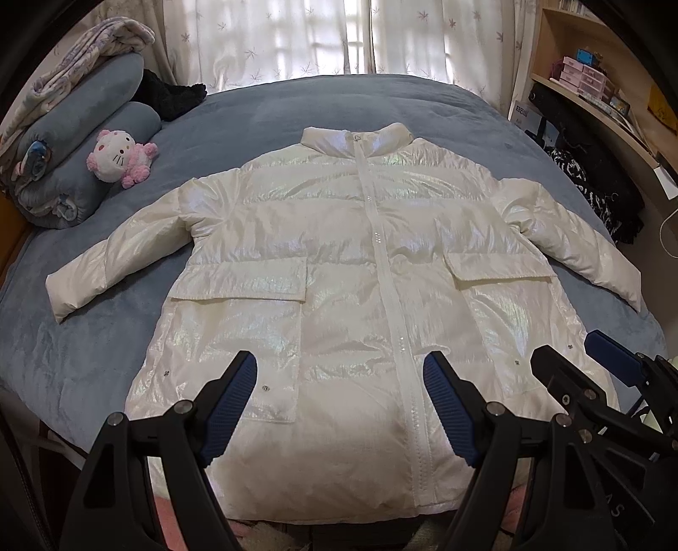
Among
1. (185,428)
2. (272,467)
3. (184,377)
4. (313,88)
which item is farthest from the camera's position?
(313,88)

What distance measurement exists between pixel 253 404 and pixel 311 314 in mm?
112

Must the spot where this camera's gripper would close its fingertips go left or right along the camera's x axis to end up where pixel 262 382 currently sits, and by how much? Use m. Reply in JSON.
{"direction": "left", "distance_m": 0.069}

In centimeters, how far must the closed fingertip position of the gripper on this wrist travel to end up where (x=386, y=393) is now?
10.7

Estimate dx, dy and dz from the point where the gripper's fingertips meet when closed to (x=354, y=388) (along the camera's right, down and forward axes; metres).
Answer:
(0.014, 0.051, 0.088)

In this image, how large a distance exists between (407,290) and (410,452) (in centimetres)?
17.4

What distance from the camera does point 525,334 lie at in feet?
0.84

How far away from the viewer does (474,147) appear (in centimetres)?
57.4

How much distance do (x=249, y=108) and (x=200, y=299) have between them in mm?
807

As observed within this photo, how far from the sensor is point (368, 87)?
33.38 inches

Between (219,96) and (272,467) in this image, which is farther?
(219,96)

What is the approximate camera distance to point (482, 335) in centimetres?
25.4

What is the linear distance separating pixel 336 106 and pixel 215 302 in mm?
730

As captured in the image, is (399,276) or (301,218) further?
(301,218)

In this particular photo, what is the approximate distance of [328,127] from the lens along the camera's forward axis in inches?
23.60

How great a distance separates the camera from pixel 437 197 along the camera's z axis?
0.39 meters

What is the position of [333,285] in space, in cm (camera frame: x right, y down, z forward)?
(-0.6, -0.3, 29.9)

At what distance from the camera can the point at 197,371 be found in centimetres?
23.2

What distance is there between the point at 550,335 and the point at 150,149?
39.42 inches

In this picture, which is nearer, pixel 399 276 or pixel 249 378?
pixel 249 378

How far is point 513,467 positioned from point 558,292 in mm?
383

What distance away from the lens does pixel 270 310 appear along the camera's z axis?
28.0 cm

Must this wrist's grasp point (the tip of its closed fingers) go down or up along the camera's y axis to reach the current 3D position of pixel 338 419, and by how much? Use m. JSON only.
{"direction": "down", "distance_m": 0.072}

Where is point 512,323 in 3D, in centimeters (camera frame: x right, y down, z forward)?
(20.6, 4.2, 26.3)

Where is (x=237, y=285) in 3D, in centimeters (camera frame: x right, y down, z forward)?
(-12.0, -0.4, 30.0)

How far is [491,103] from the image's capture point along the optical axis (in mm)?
977

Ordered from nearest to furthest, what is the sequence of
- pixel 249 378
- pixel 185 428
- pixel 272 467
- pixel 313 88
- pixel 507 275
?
pixel 185 428
pixel 249 378
pixel 272 467
pixel 507 275
pixel 313 88
